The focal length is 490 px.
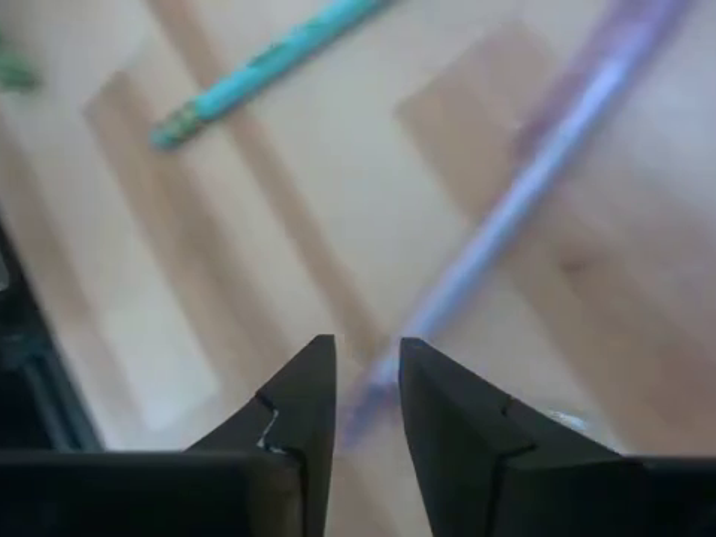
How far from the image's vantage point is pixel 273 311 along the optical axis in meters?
0.14

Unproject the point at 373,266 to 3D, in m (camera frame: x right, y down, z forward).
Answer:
(0.004, -0.001, 0.133)

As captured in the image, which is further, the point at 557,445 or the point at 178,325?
the point at 178,325

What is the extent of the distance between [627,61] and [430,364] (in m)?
0.08

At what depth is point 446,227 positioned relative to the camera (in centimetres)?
12.7

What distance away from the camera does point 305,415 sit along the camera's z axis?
6.8 cm

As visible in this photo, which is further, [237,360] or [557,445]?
[237,360]

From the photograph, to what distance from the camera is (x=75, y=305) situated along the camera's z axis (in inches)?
6.60

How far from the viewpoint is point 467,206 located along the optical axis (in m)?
0.13

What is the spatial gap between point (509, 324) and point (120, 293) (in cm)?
12.6

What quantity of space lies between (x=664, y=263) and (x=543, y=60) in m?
0.06

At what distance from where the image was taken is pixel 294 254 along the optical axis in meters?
0.14

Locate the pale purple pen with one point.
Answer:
(543,164)

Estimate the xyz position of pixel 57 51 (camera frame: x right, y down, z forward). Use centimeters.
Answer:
(-11.1, -8.0, 17.0)

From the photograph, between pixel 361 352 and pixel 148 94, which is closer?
pixel 361 352

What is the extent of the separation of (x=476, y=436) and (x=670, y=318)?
71 millimetres

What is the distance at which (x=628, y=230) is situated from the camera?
0.12 metres

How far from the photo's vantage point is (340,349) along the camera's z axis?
0.448ft
